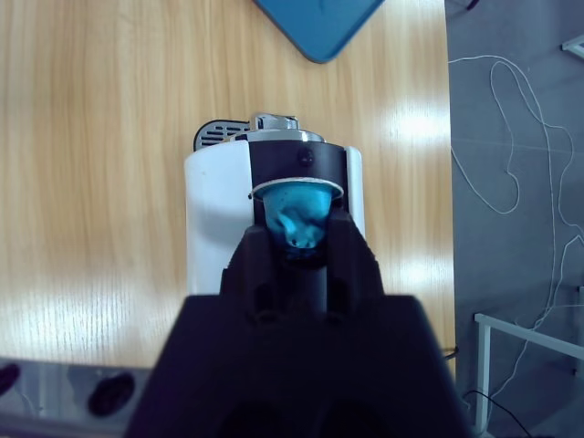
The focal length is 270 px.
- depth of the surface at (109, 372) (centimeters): 28.3
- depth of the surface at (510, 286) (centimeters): 172.9
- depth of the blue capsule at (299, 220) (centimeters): 10.4
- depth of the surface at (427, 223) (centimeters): 44.5
